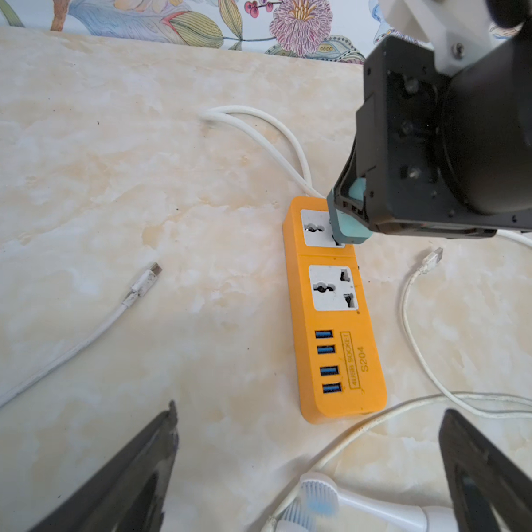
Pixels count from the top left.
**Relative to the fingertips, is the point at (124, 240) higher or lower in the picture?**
higher

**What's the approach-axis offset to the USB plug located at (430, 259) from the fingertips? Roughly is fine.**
20 centimeters

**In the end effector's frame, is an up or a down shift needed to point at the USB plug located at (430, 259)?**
down

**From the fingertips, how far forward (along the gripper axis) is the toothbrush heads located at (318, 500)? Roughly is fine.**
3 centimeters

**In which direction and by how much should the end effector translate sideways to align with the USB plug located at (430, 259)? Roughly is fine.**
12 centimeters right

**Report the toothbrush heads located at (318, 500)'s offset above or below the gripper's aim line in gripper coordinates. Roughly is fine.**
11 centimeters down

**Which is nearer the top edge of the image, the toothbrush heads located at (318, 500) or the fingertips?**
the fingertips

